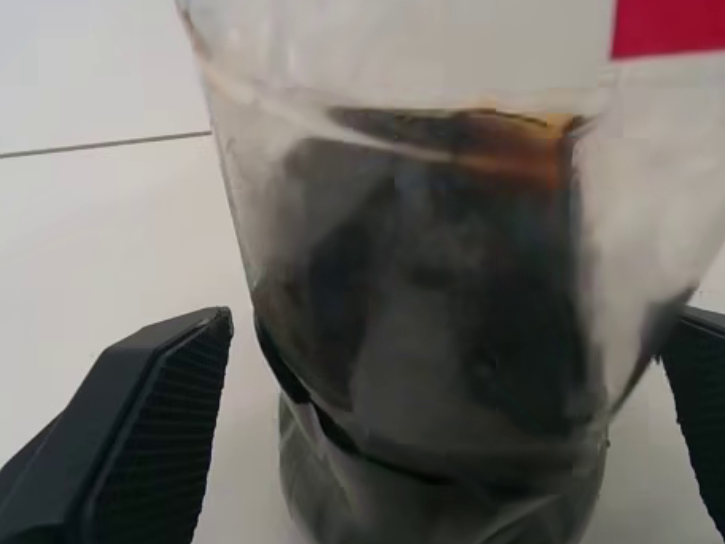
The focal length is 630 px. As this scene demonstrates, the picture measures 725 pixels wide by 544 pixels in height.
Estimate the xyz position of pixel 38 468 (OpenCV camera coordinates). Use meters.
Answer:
(-0.031, 0.019, 0.063)

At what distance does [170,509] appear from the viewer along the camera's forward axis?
75 millimetres

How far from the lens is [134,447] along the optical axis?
0.067 meters

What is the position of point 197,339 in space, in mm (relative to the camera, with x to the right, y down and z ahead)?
(-22, 9, 88)

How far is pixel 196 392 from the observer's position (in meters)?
0.086

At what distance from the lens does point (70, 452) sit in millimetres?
64

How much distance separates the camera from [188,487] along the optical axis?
0.081 metres

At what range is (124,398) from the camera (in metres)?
0.070

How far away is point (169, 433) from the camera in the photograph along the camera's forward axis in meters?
0.076

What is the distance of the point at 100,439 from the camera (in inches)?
2.54
